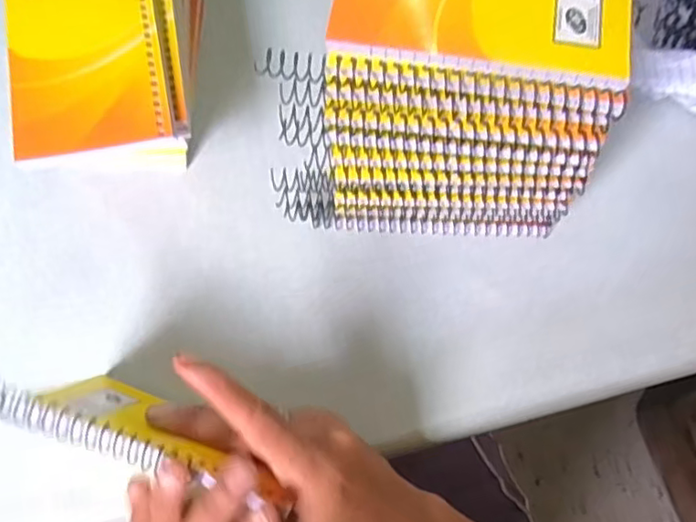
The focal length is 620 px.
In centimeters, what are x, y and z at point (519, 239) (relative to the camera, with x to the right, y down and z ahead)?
(10.3, -1.1, 37.7)

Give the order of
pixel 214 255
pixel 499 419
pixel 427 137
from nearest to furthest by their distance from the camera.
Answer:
pixel 427 137
pixel 499 419
pixel 214 255

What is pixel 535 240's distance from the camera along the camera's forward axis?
377 millimetres

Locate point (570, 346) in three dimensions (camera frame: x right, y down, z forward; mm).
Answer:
(127, 50, 351)

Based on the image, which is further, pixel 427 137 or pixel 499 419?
pixel 499 419

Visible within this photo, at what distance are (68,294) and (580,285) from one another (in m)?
0.304

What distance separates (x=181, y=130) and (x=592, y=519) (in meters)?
1.040

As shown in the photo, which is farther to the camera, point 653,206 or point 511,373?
point 653,206

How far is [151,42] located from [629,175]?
0.967ft

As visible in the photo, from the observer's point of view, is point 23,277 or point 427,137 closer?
point 427,137

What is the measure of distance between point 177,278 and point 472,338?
176mm

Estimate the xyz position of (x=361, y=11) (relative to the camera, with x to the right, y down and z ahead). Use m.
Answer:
(0.005, -0.107, 0.284)

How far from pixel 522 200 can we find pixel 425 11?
0.112 m

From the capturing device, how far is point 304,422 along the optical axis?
27.5cm

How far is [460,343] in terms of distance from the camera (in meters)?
0.351

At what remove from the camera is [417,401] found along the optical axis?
337mm

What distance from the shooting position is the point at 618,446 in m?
1.106

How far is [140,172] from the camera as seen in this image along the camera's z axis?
0.388 meters

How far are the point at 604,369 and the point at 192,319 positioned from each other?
237 mm

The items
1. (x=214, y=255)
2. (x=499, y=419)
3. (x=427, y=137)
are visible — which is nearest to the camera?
(x=427, y=137)

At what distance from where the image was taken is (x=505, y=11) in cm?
28.7

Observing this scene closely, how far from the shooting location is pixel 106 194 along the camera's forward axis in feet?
1.259

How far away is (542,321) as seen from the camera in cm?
35.7
